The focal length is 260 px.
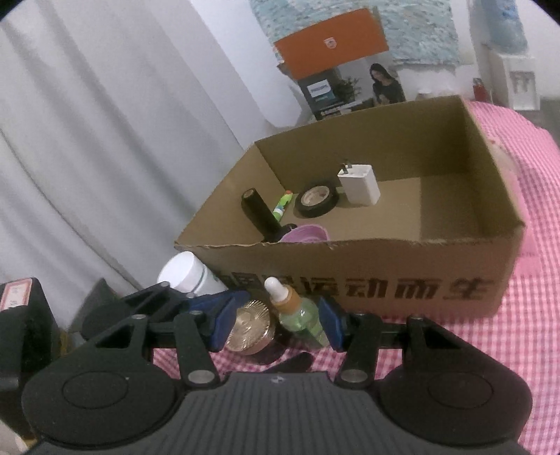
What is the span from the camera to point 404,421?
40 mm

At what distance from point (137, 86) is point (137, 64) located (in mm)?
132

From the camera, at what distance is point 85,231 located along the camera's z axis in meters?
0.867

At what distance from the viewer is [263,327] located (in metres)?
0.226

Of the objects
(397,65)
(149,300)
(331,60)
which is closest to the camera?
(149,300)

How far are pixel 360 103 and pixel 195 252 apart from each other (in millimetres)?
1058

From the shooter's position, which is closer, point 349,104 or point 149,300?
point 149,300

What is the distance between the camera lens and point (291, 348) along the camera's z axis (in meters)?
0.244

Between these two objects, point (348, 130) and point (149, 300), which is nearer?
point (149, 300)

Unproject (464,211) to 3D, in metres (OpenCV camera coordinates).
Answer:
(0.210, -0.030, 0.243)

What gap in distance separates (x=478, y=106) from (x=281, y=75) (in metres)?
1.465

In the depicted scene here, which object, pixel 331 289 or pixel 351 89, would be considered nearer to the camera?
pixel 331 289

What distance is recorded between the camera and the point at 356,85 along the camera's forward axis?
947 millimetres

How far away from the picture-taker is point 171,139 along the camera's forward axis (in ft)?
3.816

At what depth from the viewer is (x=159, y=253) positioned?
1.182 meters

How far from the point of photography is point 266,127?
4.541 feet

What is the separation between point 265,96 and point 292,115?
0.277 meters

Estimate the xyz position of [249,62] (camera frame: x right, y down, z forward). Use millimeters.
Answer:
(-180, -1000, 1245)

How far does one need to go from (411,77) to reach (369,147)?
1489 millimetres

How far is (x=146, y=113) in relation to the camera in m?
1.040

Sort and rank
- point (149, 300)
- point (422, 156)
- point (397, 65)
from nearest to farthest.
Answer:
point (149, 300)
point (422, 156)
point (397, 65)

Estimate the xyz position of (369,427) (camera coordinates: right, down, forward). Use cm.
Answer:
(1.8, 3.8, 4.0)

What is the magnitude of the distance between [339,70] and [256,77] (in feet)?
1.928
